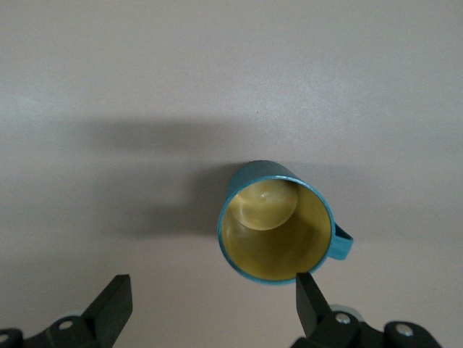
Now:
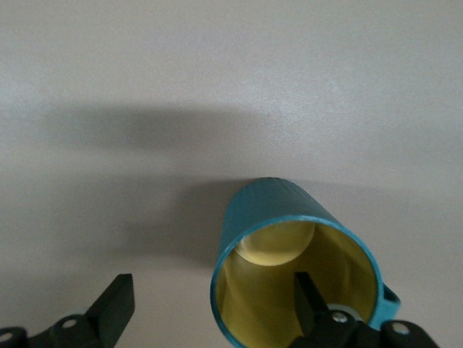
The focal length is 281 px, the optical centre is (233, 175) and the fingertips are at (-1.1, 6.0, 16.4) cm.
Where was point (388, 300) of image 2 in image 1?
[342, 237]
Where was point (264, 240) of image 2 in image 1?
[258, 210]
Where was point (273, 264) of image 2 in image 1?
[266, 228]
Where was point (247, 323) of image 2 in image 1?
[249, 263]
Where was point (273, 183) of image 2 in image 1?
[262, 163]
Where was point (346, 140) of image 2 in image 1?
[319, 129]
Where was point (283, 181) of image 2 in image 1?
[270, 162]
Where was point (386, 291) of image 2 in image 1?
[338, 230]
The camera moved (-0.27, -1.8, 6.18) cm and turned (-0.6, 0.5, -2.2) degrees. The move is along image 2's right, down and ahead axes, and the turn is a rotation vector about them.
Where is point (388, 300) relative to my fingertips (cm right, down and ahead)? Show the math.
Same point in image 1: (342, 237)
Lens distortion: small
Corrected for the turn = (342, 237) rotated by (0.6, -0.5, 2.2) degrees = (337, 238)
Shift in y = 238 - 300 = -62 px
Pixels from centre = 238 - 175 = 63 px
Depth = (focal length * move down - pixels from centre * move ahead) / shift = (281 * (-1.8) - 63 * 6.18) / (-62) = (-505.8 - 389.34) / (-62) = -895.14 / (-62) = 14.4 cm
Right of the camera ~ 8.1 cm
Down from the camera ~ 6.5 cm
From the fingertips = (right, down, depth) - fingertips = (8.1, 6.5, 14.4) - (-1.1, 6.0, 16.4) = (9.2, 0.5, -2.0) cm
Is that point where the fingertips would close? no
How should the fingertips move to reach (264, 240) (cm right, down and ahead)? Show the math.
Same point in image 1: (258, 210)
Lens distortion: small
Corrected for the turn = (258, 210) rotated by (0.6, -0.5, 2.2) degrees = (254, 208)
Shift in y = 208 - 240 = -32 px
Pixels from centre = 208 - 175 = 33 px
Depth = (focal length * move down - pixels from centre * move ahead) / shift = (281 * (-1.8) - 33 * 6.18) / (-32) = (-505.8 - 203.94) / (-32) = -709.74 / (-32) = 22.2 cm
Right of the camera = (x - centre x) * depth / focal length = (264 - 233) * 22.2 / 281 = 2.4 cm
Down from the camera = (y - centre y) * depth / focal length = (240 - 175) * 22.2 / 281 = 5.1 cm
From the fingertips = (right, down, depth) - fingertips = (2.4, 5.1, 22.2) - (-1.1, 6.0, 16.4) = (3.5, -0.9, 5.8) cm
Is that point where the fingertips would close? no
